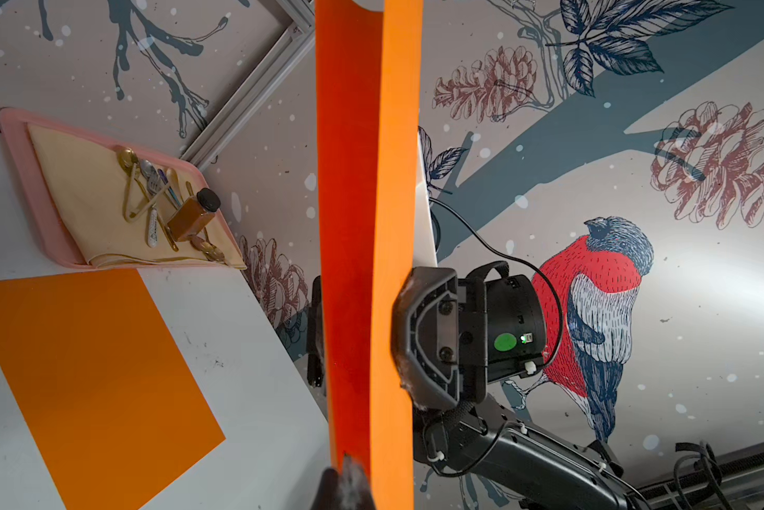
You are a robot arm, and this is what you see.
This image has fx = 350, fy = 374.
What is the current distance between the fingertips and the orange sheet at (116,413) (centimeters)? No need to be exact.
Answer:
45 centimeters
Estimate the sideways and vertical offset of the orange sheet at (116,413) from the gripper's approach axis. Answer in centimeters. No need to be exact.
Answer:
27 centimeters to the left / 25 centimeters down
